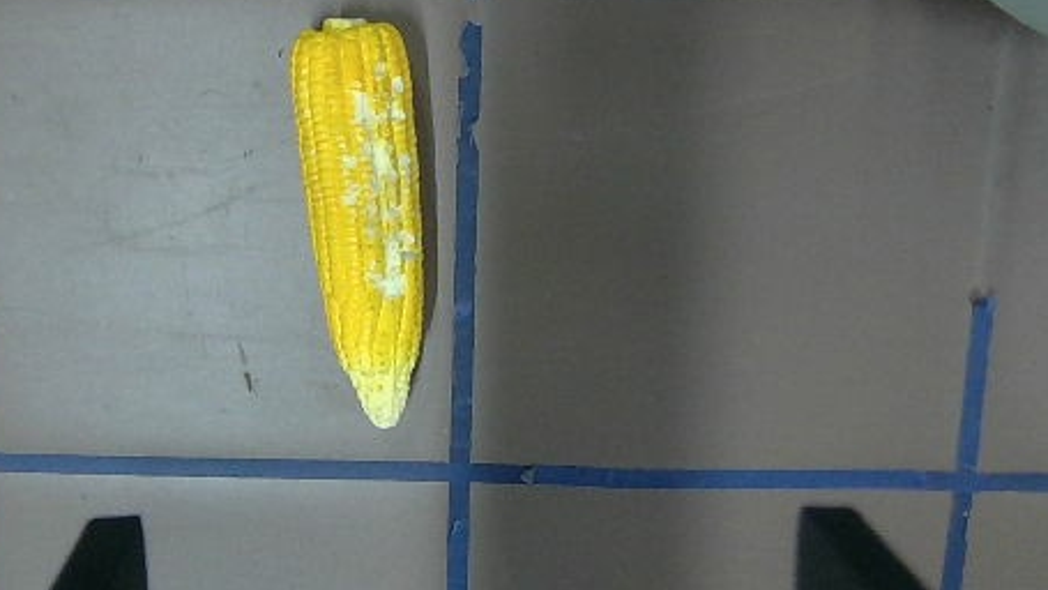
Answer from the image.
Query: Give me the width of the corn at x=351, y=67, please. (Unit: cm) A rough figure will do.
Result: 5cm
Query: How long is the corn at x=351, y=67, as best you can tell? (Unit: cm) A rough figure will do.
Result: 19cm
